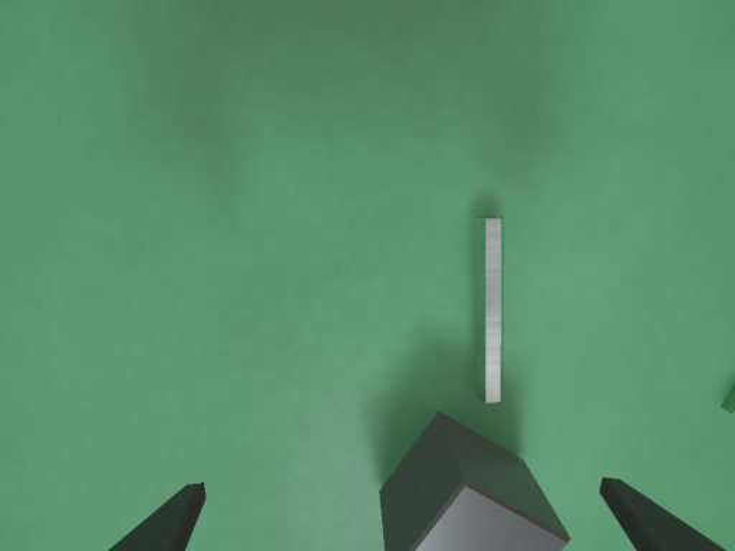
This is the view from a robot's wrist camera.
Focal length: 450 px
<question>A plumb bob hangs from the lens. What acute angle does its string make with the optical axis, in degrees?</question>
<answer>13</answer>
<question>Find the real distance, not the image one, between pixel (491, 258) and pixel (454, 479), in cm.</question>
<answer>6.8</answer>
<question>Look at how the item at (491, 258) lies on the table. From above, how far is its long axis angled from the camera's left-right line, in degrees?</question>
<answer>86</answer>
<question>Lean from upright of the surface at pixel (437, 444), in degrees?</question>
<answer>0</answer>
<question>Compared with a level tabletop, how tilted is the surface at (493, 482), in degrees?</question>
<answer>90</answer>
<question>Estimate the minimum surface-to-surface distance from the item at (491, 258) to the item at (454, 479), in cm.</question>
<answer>1.2</answer>
